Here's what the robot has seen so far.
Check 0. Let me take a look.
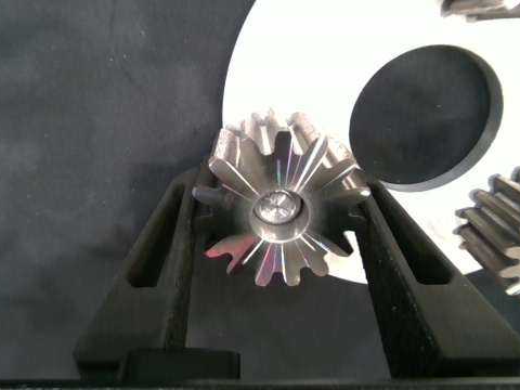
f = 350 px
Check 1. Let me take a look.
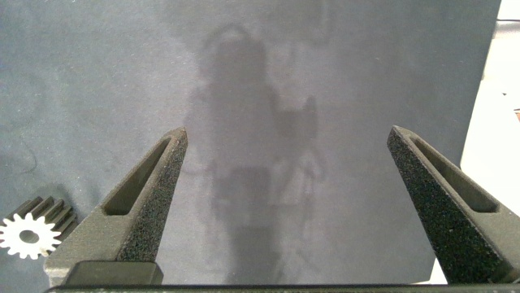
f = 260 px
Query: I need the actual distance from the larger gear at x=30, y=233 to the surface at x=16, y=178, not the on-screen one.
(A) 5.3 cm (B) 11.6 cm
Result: A
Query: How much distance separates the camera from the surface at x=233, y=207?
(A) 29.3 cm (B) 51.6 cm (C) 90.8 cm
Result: A
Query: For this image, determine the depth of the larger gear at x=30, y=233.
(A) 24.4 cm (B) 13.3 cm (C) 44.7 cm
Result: A
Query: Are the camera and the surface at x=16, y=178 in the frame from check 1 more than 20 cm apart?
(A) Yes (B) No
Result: A
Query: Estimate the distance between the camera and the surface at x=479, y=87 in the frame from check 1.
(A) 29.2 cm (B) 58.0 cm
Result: A
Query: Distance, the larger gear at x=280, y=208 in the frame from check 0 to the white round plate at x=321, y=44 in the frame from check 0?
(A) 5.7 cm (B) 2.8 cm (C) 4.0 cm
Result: A
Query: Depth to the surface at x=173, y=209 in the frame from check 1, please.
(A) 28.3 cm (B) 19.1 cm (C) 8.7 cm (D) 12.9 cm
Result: A
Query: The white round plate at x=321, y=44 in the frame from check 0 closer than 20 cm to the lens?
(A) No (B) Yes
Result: B
